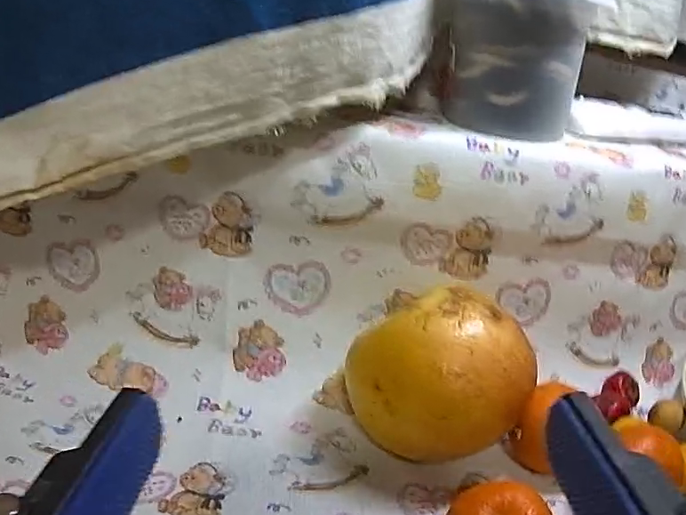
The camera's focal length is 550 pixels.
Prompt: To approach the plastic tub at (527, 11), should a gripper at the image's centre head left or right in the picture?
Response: Right.

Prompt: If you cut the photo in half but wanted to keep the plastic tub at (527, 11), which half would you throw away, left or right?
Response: Left.

